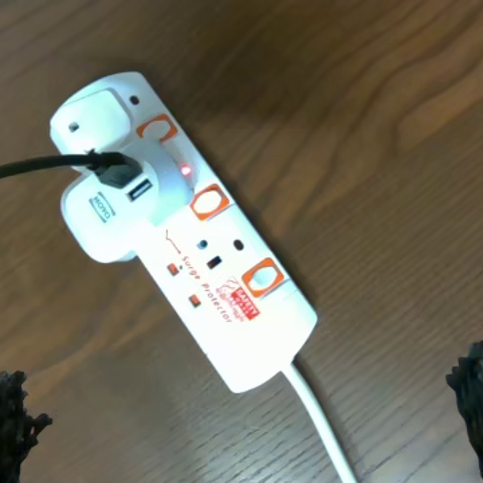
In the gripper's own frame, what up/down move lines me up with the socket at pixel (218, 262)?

down by 0.046 m

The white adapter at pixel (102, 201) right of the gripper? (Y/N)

N

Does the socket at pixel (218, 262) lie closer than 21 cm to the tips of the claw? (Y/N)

Y

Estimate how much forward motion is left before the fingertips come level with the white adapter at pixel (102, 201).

0.145 m

